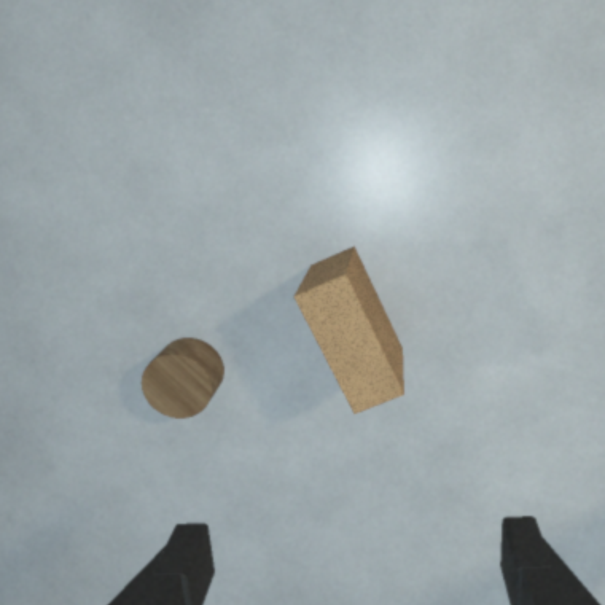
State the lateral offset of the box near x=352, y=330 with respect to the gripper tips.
Left 1.1cm
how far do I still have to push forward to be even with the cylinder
22.8cm
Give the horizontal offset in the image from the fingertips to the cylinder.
Left 12.7cm
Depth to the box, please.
32.8cm
